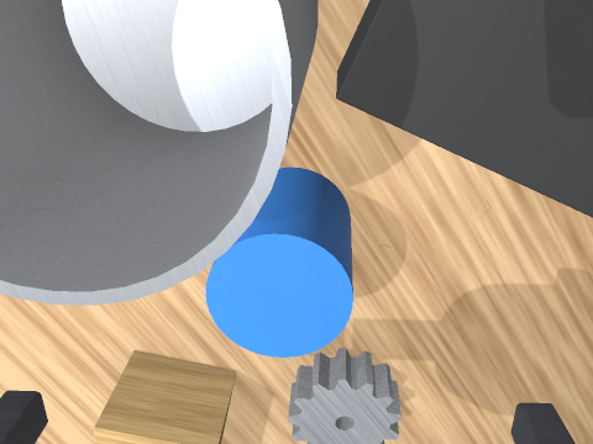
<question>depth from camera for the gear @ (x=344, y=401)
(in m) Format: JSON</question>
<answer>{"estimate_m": 0.221}</answer>
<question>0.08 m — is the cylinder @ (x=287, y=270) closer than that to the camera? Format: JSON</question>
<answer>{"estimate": false}</answer>
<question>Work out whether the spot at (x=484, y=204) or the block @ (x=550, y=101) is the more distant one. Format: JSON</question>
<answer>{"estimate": "spot at (x=484, y=204)"}</answer>
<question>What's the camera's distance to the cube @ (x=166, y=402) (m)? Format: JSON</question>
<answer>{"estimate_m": 0.219}</answer>
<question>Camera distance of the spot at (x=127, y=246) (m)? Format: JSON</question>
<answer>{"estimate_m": 0.119}</answer>
